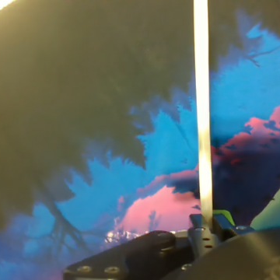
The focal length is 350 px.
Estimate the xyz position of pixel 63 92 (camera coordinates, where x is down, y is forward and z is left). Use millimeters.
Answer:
(-71, 536, 116)

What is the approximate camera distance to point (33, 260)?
0.57m

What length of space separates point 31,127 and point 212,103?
0.28m

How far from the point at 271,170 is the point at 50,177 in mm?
342

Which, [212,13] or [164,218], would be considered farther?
[164,218]

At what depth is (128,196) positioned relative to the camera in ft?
1.80

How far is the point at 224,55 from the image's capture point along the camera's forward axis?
0.52 meters

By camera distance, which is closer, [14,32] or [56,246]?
[14,32]

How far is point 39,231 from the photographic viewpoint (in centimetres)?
56.5

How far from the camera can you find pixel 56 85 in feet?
1.76

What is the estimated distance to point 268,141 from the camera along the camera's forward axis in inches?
20.85

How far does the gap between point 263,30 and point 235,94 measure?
100mm

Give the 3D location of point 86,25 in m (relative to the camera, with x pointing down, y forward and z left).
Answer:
(-0.169, 0.522, 0.078)

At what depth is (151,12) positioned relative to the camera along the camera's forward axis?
515mm

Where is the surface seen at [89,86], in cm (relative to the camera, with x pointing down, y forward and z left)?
(-8.2, 53.3, 7.6)

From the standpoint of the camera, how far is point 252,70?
1.701 feet

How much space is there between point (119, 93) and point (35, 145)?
153mm

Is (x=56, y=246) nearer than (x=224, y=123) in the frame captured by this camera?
No

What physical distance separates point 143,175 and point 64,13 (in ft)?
0.88

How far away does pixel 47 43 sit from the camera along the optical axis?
0.53 meters

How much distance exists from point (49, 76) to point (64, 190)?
0.18 m
